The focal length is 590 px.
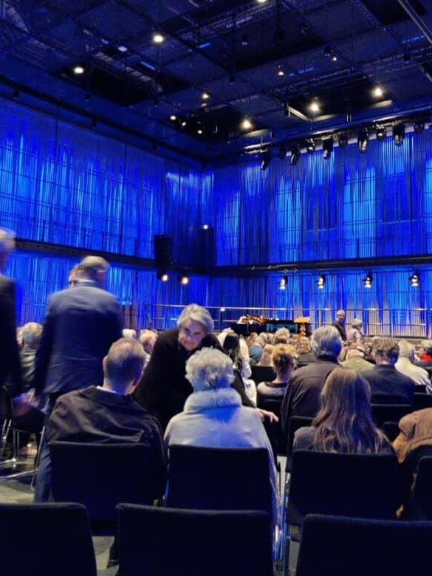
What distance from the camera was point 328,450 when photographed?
326 cm

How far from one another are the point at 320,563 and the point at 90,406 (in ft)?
5.21

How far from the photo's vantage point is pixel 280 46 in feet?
45.3

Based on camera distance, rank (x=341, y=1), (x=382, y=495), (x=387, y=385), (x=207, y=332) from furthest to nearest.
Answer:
(x=341, y=1)
(x=387, y=385)
(x=207, y=332)
(x=382, y=495)

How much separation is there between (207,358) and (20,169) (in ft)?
50.6

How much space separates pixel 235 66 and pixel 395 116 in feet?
17.0

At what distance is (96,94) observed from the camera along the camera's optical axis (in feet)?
55.2

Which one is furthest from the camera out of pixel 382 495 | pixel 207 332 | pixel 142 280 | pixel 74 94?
pixel 142 280

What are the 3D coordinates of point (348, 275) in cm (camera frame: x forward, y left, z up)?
(1971, -443, 41)

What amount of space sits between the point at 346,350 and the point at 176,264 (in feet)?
43.6

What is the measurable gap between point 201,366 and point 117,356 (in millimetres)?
453

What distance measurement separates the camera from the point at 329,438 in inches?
128

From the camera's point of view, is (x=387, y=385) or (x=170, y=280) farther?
(x=170, y=280)

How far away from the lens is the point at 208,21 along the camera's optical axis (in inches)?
495

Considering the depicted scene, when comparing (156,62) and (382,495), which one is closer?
(382,495)

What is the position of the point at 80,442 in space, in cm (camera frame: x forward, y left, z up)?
(309, 69, -79)

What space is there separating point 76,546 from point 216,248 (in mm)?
20602

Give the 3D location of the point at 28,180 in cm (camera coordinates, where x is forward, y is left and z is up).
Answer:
(1729, 548, 315)

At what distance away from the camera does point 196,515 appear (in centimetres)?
199

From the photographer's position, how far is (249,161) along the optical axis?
72.2ft

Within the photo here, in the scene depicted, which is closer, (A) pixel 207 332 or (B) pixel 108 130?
(A) pixel 207 332

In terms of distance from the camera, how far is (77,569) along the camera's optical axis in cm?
219

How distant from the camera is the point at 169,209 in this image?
21.7 meters
